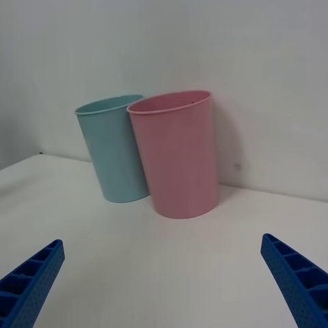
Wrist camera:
distance from camera to the light blue bin at (115, 149) = 0.573 meters
distance from camera to the pink bin at (179, 153) = 0.472 meters
distance from camera to the spot at (63, 110) = 0.893 meters
distance from camera to the spot at (51, 250) = 0.139 meters
distance from camera to the spot at (139, 72) = 0.643 meters
distance from camera to the spot at (128, 313) = 0.359 meters
the spot at (282, 198) vs the spot at (35, 55) closest = The spot at (282, 198)
